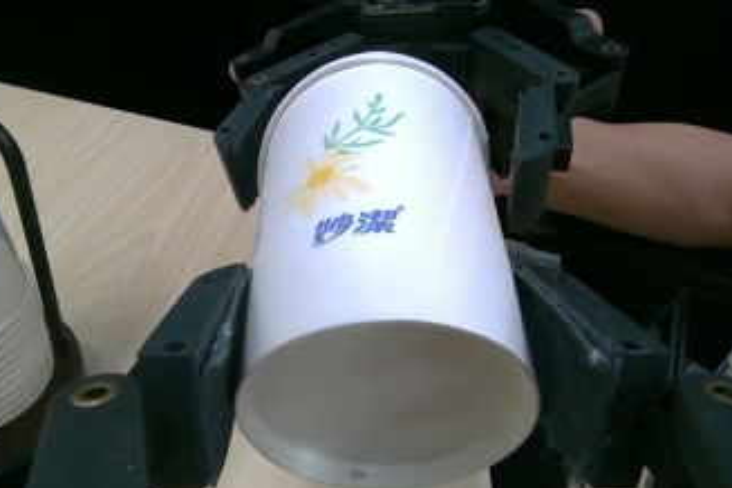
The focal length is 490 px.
### What is the real-world size of the paper cup at (x=388, y=399) at its longest? No need to be exact.
9cm

### How far back from the lens is the paper cup at (x=388, y=399)? No need to be exact.
8cm

### Edge to edge, how wide is the paper cup at (x=388, y=399)? No need to be exact.
5cm

